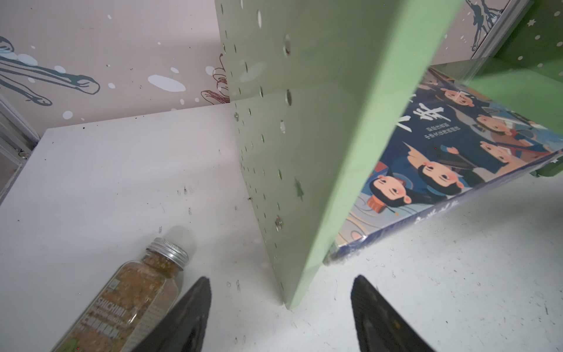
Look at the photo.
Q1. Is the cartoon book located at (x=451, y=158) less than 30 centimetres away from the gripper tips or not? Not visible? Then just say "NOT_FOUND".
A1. yep

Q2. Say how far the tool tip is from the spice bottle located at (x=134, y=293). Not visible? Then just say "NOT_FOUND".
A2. 15.2 centimetres

